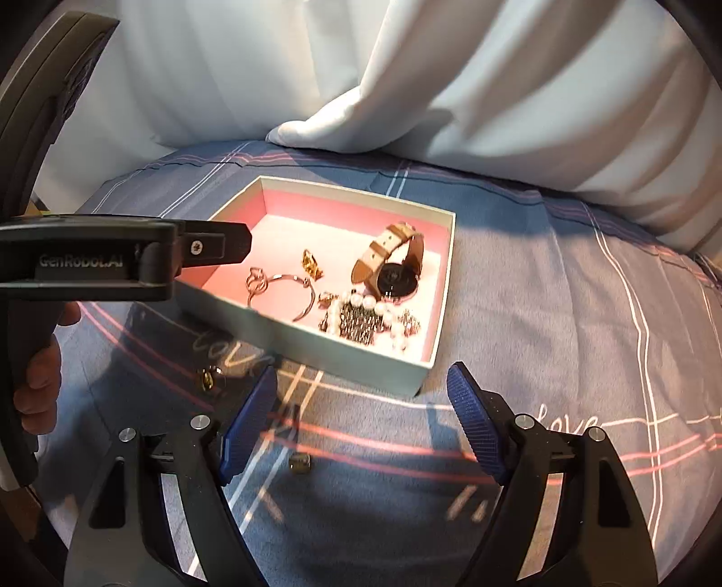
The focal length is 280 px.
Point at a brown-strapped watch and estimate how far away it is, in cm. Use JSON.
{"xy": [395, 282], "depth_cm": 22.7}
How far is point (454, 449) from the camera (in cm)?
14.2
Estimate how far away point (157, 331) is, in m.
0.19
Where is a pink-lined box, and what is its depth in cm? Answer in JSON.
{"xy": [289, 216], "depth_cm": 29.0}
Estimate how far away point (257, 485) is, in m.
0.13
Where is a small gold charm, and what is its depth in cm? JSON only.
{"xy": [309, 263], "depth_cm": 24.0}
